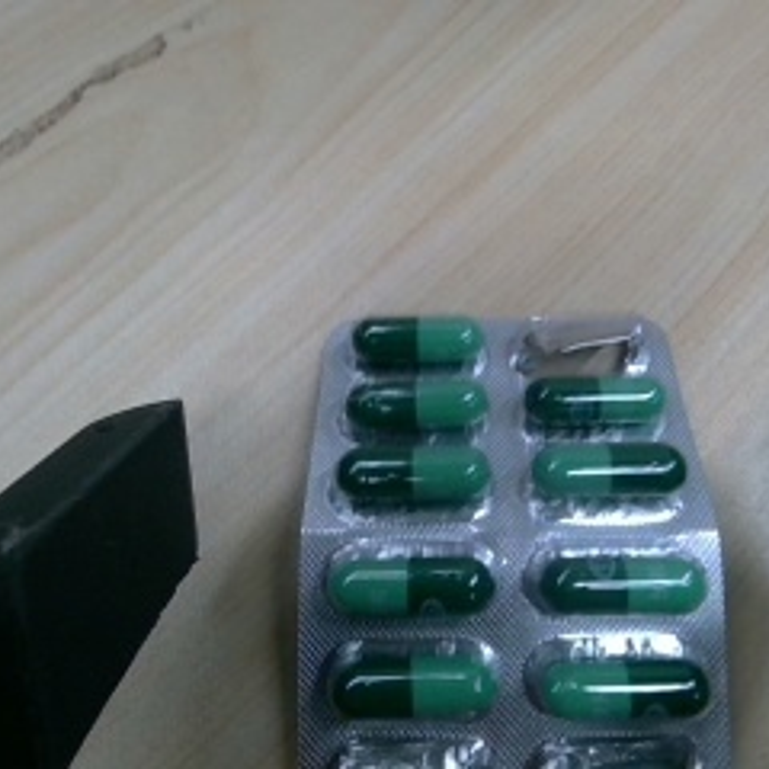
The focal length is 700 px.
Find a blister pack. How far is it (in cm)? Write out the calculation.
Pixel: (514, 568)
Endpoints: (302, 543), (716, 543)
Size in the image = 716 - 302 = 414 px
Real size ≈ 5.7 cm
Depth = focal length × real size / size in the image = 700 × 5.7 / 414 = 9.6 cm
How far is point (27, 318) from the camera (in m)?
0.12
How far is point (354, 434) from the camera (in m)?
0.11
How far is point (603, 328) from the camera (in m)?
0.12
